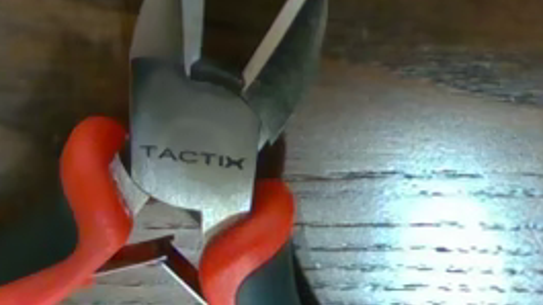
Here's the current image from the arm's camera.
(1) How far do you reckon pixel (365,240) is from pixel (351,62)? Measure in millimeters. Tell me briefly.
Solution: The straight-line distance between pixel (365,240) and pixel (351,62) is 25mm.
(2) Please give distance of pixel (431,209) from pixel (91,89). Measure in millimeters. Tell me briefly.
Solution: The real-world distance between pixel (431,209) and pixel (91,89) is approximately 43mm.
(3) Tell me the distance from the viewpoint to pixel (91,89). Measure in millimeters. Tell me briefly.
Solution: In camera coordinates, pixel (91,89) has a depth of 78mm.
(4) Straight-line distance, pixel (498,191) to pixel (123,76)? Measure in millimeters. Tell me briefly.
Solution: Between pixel (498,191) and pixel (123,76), the distance is 46mm.
